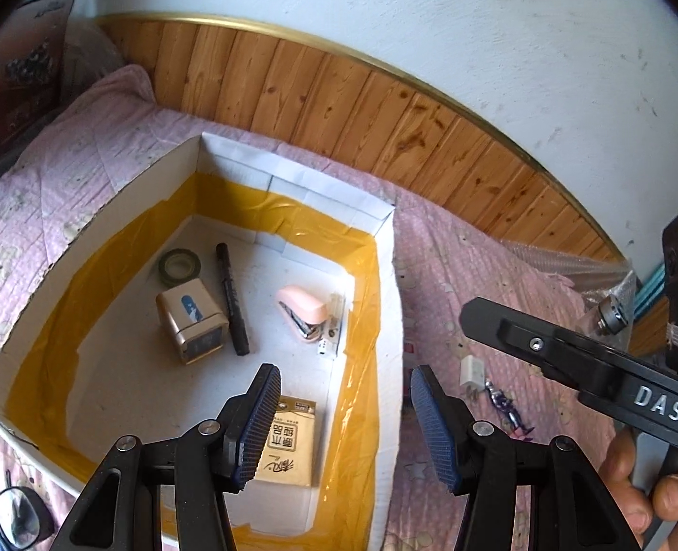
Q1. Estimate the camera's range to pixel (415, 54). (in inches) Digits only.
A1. 16.3

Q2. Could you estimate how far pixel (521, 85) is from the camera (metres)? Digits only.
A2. 0.406

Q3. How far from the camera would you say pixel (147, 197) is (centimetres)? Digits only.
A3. 20.9

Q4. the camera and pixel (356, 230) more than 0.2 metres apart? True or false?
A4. true

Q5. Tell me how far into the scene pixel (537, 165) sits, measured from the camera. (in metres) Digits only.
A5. 0.512

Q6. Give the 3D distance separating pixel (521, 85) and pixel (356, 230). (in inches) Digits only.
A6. 18.8

